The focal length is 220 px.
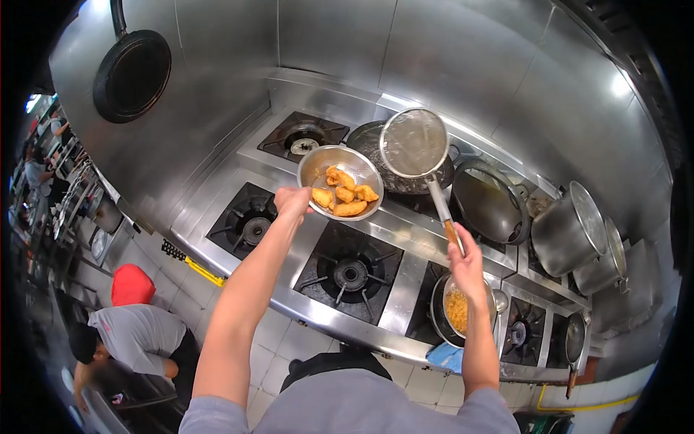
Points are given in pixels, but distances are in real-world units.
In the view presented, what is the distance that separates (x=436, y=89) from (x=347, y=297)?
86.9cm

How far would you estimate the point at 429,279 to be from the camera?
2.482ft

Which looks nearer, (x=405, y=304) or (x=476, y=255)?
(x=476, y=255)

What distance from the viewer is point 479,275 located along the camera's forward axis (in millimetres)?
361

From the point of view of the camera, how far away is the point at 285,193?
0.46 m

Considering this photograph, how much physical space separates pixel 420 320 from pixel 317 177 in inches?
22.96

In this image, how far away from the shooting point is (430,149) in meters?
0.51

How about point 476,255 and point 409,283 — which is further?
point 409,283

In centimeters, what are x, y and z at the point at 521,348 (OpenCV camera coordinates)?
(73.3, 55.4, 61.0)

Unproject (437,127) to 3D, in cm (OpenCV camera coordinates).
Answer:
(22.4, -23.5, 50.4)

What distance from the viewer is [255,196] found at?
0.83 m

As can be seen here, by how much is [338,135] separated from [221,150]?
1.736 ft

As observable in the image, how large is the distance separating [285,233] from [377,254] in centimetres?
47.6

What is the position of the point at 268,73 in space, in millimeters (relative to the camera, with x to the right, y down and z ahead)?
(-406, -729, 889)

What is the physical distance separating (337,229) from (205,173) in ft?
2.06

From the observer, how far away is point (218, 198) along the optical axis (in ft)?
2.69

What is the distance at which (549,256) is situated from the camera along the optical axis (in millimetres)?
679

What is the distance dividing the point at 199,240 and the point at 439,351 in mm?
982

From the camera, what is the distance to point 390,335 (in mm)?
649

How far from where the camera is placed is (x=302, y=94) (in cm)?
104.5
